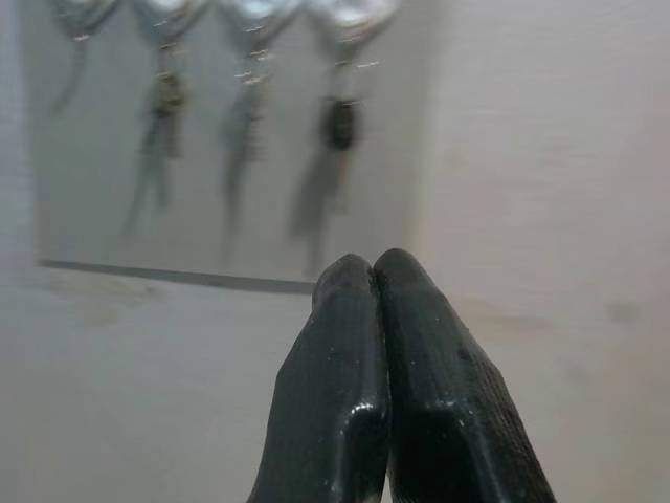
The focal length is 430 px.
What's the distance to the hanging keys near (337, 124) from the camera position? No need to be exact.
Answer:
approx. 12 inches
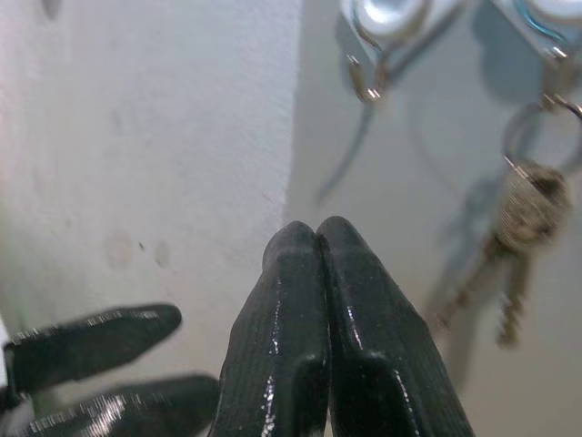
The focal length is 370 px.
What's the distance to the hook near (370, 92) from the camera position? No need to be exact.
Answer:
approx. 5 inches
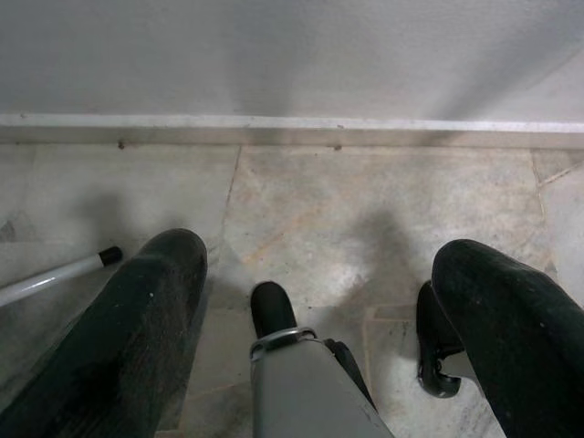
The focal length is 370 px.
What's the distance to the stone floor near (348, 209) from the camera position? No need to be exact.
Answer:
approx. 26 inches
